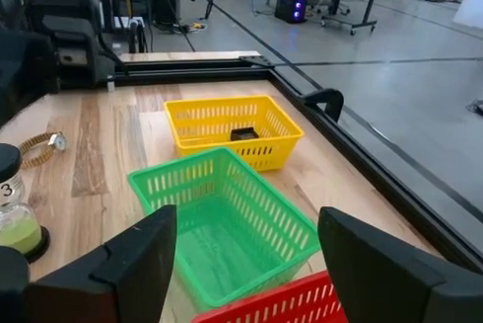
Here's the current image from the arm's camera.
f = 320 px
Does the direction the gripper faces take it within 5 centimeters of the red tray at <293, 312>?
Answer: Nope.
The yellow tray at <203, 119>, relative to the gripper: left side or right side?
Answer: Left.
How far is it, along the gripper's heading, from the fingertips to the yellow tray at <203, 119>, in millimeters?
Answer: 345 millimeters.
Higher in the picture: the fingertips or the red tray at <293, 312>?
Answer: The fingertips.
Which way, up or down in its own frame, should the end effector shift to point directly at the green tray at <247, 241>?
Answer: Down.
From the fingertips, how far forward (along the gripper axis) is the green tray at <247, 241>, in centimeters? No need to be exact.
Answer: 17 centimeters.
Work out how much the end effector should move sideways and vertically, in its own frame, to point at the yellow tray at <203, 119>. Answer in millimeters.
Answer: Left: 31 millimeters and down: 43 millimeters.
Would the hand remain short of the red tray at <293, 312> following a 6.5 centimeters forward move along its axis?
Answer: Yep.
